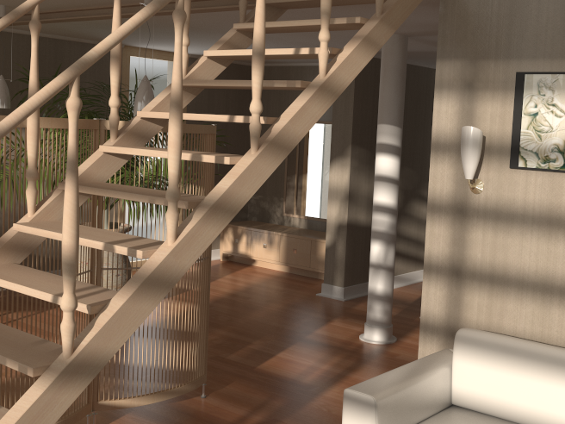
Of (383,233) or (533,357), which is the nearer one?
(533,357)

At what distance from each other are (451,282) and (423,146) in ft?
14.3

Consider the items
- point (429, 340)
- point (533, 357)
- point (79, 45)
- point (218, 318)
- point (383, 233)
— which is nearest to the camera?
point (533, 357)

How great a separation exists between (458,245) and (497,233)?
9.4 inches

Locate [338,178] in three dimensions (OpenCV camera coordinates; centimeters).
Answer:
(54, -32, 741)

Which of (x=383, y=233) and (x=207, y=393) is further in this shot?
(x=383, y=233)

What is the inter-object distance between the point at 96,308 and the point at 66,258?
26 centimetres

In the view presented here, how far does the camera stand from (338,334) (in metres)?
6.19

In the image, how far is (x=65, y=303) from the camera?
2.54 m

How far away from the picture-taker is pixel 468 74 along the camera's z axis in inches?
156

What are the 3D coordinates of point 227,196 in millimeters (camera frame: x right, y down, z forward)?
(-212, -59, 3012)

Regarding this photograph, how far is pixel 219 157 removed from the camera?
123 inches

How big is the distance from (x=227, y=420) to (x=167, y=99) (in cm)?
181

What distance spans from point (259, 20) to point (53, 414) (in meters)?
1.64

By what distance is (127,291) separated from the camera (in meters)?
2.74

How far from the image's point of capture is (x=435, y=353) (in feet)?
12.3

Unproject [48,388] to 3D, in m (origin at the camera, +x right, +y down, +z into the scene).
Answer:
(-0.74, 0.56, 2.51)

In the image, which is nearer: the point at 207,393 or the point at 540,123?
the point at 540,123

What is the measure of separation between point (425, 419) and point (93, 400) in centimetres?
181

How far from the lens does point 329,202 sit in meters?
7.50

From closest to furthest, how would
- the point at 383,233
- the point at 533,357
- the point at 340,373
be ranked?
1. the point at 533,357
2. the point at 340,373
3. the point at 383,233

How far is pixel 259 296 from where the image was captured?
745cm

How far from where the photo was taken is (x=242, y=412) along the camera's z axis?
448cm
